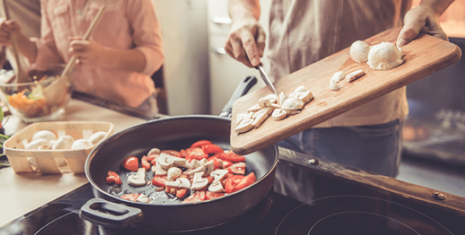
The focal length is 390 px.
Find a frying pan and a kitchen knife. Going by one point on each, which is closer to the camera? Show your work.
Frying pan: at (163, 202), depth ≈ 59.5 cm
Kitchen knife: at (266, 79), depth ≈ 69.2 cm
Compare the depths: 59.5 < 69.2
Closer: frying pan
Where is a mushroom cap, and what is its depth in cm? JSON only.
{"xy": [384, 56], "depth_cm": 55.8}
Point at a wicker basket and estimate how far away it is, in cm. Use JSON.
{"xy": [53, 155], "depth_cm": 66.6}
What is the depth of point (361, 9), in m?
0.75
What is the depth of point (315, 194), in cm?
60.2
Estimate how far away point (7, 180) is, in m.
0.68
